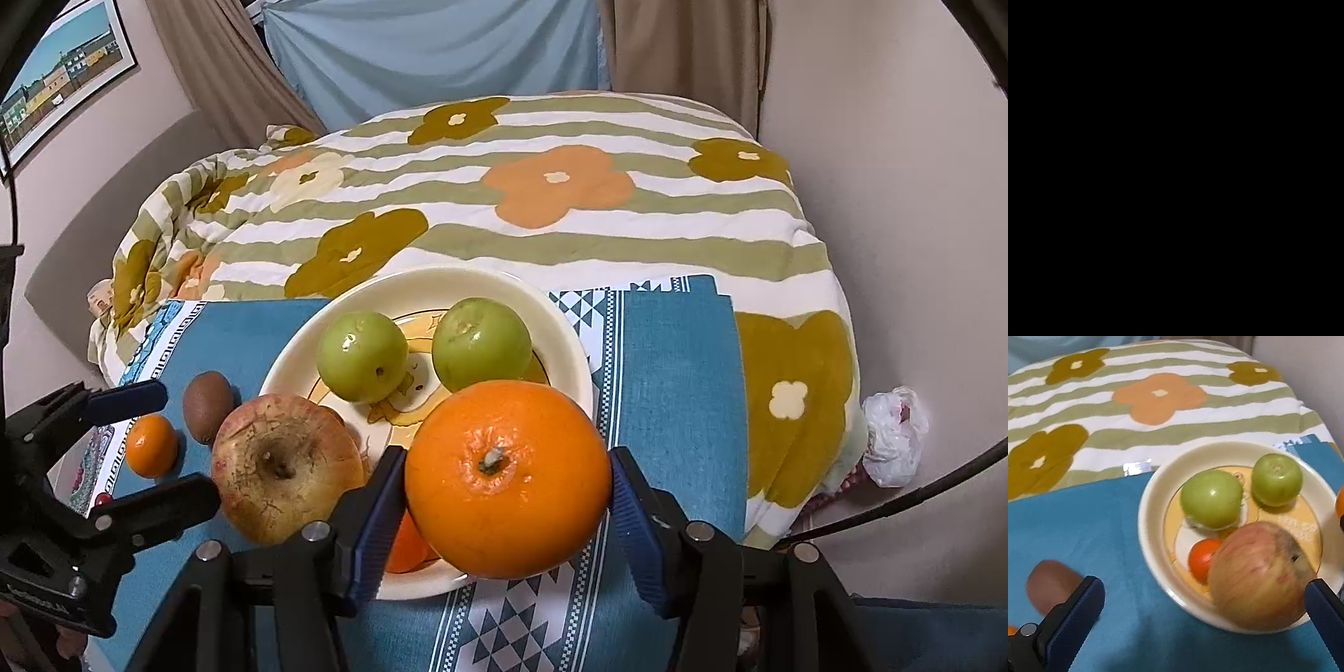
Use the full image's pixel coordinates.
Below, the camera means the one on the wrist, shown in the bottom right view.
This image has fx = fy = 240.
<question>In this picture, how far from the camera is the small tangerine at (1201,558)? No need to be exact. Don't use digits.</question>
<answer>Eighteen centimetres</answer>
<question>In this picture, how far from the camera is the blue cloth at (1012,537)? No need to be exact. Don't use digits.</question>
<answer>Twenty-three centimetres</answer>
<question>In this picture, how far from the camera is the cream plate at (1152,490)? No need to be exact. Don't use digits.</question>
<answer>Twenty-two centimetres</answer>
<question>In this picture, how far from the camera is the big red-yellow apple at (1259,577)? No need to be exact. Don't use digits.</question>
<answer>Eleven centimetres</answer>
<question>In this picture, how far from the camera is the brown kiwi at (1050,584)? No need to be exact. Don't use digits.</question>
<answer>Sixteen centimetres</answer>
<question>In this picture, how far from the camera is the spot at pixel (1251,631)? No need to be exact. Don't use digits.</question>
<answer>Fourteen centimetres</answer>
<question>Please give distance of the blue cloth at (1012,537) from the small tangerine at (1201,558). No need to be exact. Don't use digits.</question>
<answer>Twenty-one centimetres</answer>
